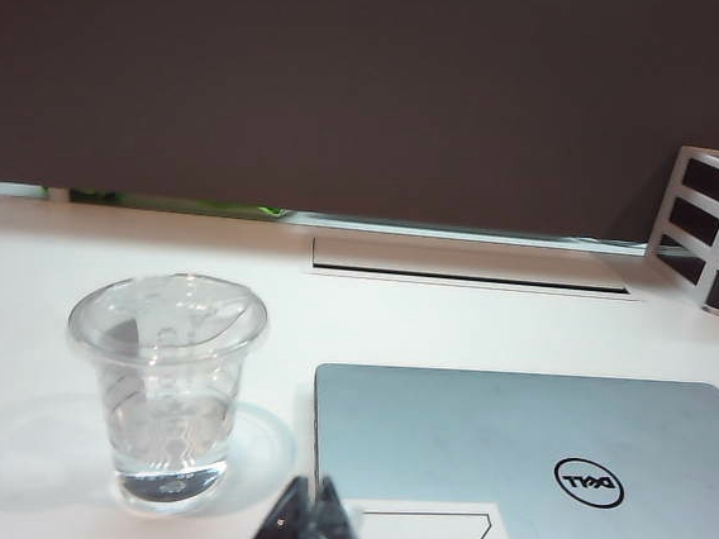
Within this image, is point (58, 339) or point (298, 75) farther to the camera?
point (298, 75)

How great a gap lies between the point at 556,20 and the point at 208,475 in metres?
0.597

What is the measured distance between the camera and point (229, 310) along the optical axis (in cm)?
29.9

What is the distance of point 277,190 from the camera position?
2.383ft

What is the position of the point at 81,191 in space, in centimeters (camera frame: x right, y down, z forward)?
(-35.0, -9.8, 73.5)

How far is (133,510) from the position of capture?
1.017ft

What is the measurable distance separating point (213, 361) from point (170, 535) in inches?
3.95

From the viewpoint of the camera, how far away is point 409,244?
2.428 feet

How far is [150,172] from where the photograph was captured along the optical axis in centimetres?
71.2

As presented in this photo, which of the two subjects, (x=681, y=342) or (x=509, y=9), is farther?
(x=509, y=9)

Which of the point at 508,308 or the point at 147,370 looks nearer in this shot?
the point at 147,370

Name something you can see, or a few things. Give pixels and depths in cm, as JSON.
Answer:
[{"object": "coffee cup", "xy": [168, 389], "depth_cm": 27.2}, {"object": "white table", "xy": [31, 295], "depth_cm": 50.6}, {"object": "laptop", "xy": [523, 464], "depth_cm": 34.7}]

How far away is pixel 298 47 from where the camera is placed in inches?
25.70

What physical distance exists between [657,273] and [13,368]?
714 millimetres

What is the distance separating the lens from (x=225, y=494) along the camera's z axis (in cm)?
32.7

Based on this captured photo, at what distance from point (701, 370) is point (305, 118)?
0.494 m

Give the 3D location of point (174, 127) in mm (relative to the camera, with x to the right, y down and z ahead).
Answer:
(-220, -169, 688)

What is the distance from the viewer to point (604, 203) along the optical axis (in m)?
0.745
